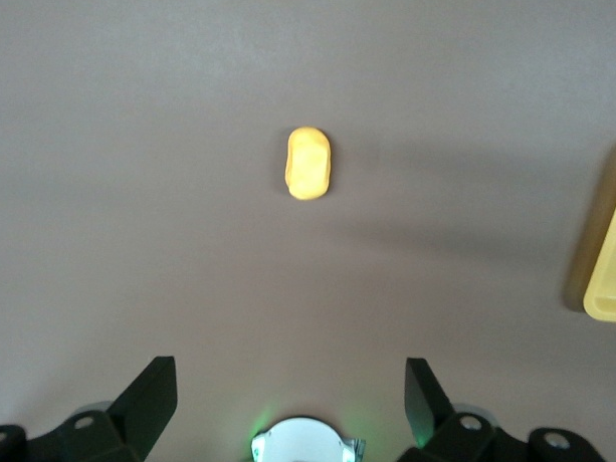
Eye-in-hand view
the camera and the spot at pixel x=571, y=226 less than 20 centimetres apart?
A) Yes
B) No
B
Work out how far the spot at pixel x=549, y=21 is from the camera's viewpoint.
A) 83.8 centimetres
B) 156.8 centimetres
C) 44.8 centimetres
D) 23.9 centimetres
C
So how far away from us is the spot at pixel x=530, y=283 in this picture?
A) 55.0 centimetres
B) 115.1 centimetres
A
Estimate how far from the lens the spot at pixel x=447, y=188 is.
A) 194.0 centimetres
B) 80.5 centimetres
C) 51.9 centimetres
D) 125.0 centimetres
C
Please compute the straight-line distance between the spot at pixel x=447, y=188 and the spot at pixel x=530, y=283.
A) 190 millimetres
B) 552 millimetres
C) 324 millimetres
A
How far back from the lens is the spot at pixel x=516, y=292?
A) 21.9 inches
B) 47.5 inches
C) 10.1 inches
A
